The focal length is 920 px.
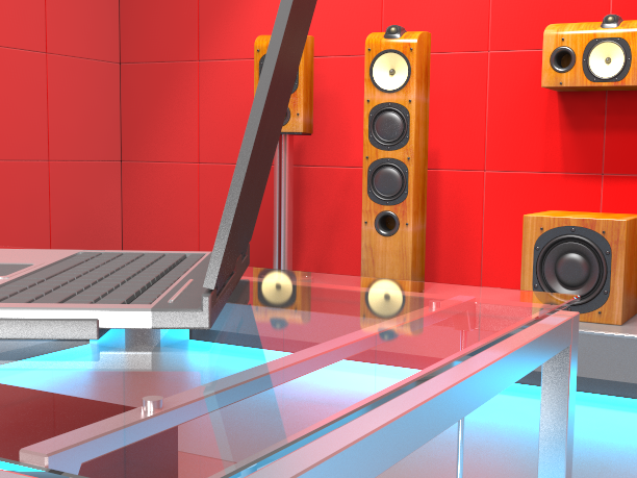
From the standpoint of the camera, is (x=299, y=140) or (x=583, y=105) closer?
(x=583, y=105)

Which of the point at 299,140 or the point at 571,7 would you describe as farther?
the point at 299,140

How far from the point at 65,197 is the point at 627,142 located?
2.64 meters

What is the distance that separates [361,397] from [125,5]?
4651mm

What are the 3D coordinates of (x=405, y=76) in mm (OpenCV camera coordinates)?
(328, -611, 3485)

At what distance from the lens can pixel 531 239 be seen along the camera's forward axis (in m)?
3.20

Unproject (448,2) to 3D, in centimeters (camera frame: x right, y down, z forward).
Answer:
(55, -101, 394)

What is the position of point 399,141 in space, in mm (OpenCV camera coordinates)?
(307, -371, 3502)

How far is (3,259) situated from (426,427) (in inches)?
18.5

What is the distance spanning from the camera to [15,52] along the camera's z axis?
14.0 ft

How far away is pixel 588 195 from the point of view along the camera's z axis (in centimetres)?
370

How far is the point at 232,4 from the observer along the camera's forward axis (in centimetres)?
449

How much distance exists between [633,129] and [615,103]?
0.13 meters

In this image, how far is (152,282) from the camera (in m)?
0.71

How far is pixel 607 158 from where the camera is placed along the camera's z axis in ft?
12.0

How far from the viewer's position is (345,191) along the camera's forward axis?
168 inches

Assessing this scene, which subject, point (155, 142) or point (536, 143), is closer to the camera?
point (536, 143)

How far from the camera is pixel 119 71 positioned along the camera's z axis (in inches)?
191

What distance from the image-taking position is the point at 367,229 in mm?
3579

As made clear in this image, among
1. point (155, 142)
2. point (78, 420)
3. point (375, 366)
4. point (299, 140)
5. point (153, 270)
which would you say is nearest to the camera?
point (78, 420)

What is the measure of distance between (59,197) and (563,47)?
8.13 feet

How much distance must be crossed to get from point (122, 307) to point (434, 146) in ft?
11.6

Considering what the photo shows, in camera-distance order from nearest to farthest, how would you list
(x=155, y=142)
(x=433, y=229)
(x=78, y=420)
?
(x=78, y=420)
(x=433, y=229)
(x=155, y=142)
